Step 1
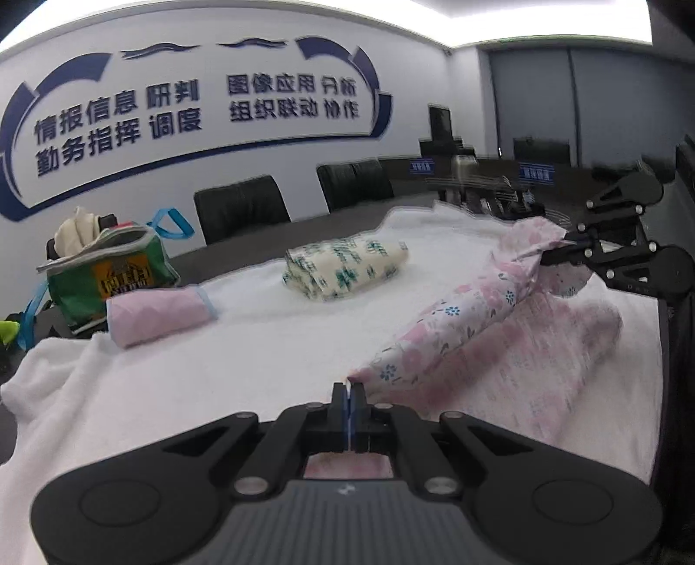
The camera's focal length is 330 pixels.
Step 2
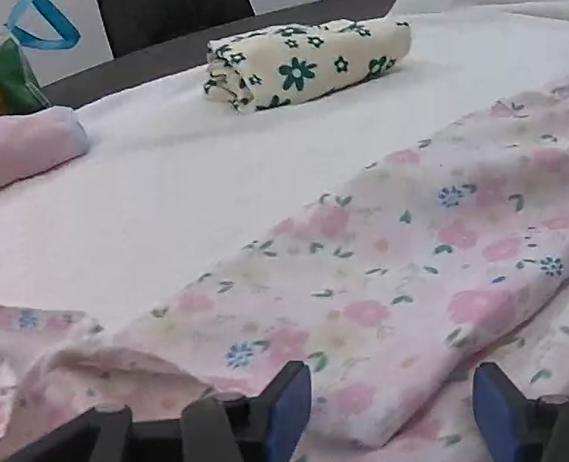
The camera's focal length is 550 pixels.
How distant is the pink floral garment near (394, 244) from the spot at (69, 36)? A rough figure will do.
Best guess: 748 millimeters.
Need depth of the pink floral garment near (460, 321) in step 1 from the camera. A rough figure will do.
It's 197 millimeters away.
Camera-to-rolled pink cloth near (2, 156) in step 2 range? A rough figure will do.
I'd say 448 millimeters.
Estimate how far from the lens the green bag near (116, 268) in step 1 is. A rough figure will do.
That's 508 millimeters.
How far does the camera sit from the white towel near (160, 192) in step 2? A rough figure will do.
About 363 millimeters from the camera.
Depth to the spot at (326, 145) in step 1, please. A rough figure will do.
Its depth is about 2791 millimeters.
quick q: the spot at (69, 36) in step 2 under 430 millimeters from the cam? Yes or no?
no
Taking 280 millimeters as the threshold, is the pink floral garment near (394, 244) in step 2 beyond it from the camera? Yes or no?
no
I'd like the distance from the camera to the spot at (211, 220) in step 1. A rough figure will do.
Estimated at 1498 millimeters.
